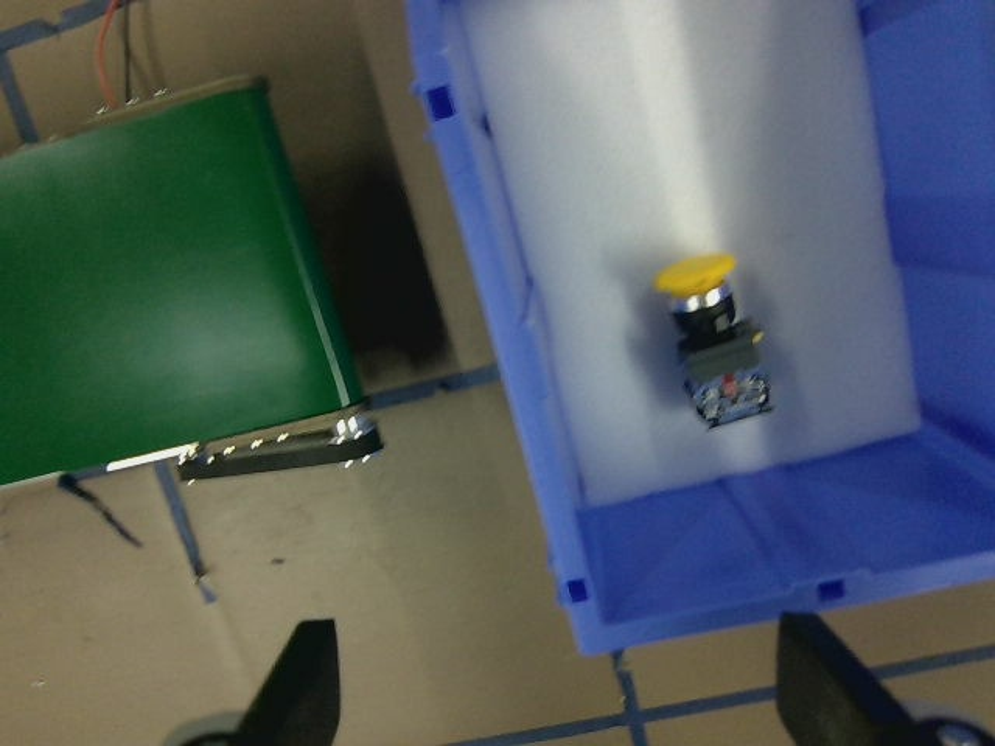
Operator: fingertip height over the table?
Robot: 254 mm
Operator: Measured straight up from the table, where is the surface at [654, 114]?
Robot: 30 mm
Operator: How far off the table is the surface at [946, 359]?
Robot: 63 mm
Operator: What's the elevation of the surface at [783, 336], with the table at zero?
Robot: 32 mm
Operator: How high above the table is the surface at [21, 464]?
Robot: 70 mm
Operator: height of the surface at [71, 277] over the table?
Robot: 69 mm
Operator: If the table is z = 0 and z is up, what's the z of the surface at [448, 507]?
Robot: 0 mm
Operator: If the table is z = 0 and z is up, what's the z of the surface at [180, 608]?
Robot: 0 mm
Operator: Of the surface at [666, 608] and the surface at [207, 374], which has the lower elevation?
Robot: the surface at [207, 374]
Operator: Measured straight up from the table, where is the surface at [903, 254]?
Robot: 41 mm
